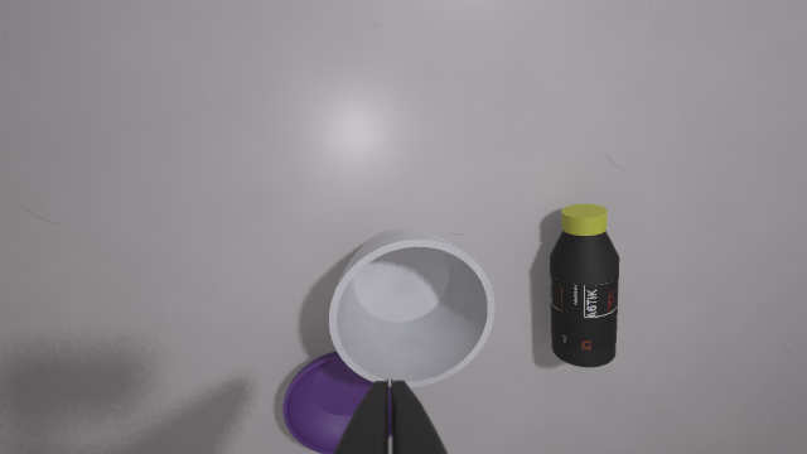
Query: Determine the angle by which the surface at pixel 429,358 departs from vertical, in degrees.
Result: approx. 11°
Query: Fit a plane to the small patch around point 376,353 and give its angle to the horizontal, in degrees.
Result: approx. 78°
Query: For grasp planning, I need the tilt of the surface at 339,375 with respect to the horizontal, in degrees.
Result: approx. 0°
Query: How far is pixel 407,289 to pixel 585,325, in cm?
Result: approx. 13.1 cm
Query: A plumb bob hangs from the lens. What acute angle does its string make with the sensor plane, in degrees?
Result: approx. 69°
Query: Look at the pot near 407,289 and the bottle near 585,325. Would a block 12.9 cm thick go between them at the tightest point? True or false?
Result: false
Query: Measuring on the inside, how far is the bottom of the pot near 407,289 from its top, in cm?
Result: approx. 5.6 cm
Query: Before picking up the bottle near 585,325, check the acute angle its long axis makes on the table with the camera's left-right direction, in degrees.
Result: approx. 82°
